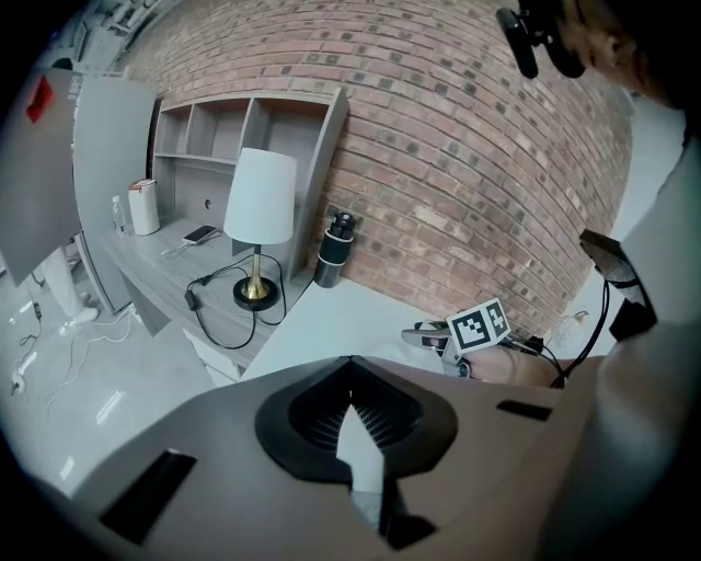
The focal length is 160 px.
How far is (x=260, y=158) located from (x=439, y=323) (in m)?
0.506

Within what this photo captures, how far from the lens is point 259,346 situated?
13.32 inches

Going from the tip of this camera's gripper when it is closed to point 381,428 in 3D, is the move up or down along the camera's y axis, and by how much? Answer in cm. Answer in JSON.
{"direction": "down", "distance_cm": 3.4}

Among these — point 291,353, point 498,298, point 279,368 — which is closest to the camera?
point 279,368

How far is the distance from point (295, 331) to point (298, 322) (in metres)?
0.029

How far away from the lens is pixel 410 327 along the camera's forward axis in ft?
1.827

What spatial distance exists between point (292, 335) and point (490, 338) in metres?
0.394

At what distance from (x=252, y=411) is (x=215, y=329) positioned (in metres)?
0.404

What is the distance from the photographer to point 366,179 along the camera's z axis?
48.9 centimetres

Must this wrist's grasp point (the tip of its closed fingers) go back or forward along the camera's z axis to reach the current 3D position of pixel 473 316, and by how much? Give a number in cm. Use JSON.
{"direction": "forward", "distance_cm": 10.8}

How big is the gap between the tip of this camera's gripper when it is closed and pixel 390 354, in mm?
360

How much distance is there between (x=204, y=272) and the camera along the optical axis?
1.444 ft

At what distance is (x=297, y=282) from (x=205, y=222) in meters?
0.624

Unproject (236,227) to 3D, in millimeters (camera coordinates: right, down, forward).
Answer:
(-216, -97, 277)

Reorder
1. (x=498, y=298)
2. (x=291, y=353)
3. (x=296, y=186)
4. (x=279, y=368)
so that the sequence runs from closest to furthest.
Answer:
(x=279, y=368), (x=291, y=353), (x=296, y=186), (x=498, y=298)

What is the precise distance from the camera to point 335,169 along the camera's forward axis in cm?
49.0

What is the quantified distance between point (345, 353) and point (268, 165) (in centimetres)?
43.5

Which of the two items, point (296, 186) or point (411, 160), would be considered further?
point (296, 186)

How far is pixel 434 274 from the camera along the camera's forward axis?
59.0 centimetres

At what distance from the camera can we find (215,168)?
1.695 feet

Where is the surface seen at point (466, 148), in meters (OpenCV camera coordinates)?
(0.367, -0.402, 0.371)

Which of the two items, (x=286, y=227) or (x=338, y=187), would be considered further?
(x=338, y=187)

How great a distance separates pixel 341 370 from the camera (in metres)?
0.093

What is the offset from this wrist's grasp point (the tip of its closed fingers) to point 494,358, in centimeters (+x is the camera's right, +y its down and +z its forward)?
(24.5, 8.8, 10.4)

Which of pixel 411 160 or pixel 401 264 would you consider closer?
pixel 411 160

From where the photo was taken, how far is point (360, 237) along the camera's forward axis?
584 millimetres

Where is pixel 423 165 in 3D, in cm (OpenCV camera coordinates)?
(23.4, -34.7, 43.2)
